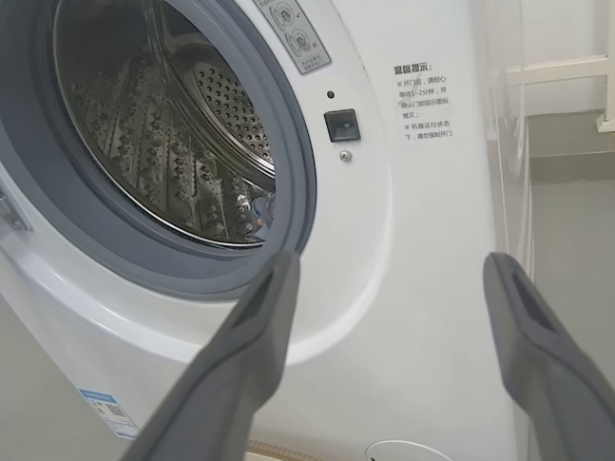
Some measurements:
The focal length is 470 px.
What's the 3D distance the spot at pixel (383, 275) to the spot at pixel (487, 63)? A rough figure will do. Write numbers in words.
seventeen centimetres

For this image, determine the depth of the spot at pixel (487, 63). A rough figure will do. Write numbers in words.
twenty-five centimetres

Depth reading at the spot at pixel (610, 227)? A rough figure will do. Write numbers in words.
eighty-three centimetres

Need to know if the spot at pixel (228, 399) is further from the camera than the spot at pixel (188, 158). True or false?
false

